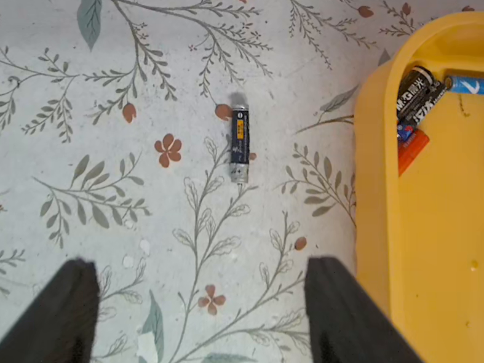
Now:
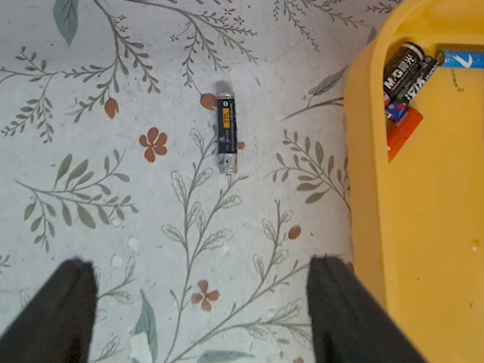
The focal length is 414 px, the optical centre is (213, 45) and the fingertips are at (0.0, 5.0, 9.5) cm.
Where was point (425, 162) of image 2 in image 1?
[430, 182]
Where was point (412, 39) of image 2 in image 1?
[423, 63]
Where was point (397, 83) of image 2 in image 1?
[406, 106]
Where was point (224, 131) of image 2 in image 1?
[237, 141]
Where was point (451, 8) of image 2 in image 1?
[462, 37]
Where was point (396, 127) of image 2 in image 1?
[404, 147]
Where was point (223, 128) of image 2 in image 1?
[236, 139]
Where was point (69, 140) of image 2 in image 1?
[87, 141]
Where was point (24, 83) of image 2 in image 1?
[46, 83]
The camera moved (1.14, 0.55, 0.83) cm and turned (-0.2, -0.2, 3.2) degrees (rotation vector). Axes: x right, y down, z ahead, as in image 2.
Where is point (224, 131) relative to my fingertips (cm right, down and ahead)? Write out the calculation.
In image 1: (237, 141)
Lens distortion: small
With the camera's turn undone = (237, 141) rotated by (0.2, 0.2, -3.2) degrees = (244, 138)
Disparity in x = 244 - 224 = 20 px
Pixels from centre = 244 - 213 = 31 px
Depth = (focal length × move right - pixels from centre × move ahead) / disparity = (414 × 1.14 - 31 × 0.83) / 20 = (471.96 - 25.73) / 20 = 446.23 / 20 = 22.3 cm
Right of the camera ≈ 0.6 cm
Down from the camera ≈ 4.3 cm
From the fingertips = (right, down, depth) - fingertips = (0.6, 4.3, 22.3) - (0.0, 5.0, 9.5) = (0.6, -0.7, 12.8) cm
Would the fingertips close on that exact spot? no
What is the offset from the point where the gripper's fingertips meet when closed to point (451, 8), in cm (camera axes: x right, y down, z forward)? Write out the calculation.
In image 1: (462, 37)
Lens distortion: small, but non-square pixels can throw off triangulation
Depth ≈ 21.2 cm
Right of the camera = (x - centre x) × depth / focal length = (451 - 213) × 21.2 / 414 = 12.2 cm
Down from the camera = (y - centre y) × depth / focal length = (8 - 45) × 21.2 / 414 = -1.9 cm
From the fingertips = (right, down, depth) - fingertips = (12.2, -1.9, 21.2) - (0.0, 5.0, 9.5) = (12.2, -6.9, 11.7) cm
Would the fingertips close on that exact spot? no
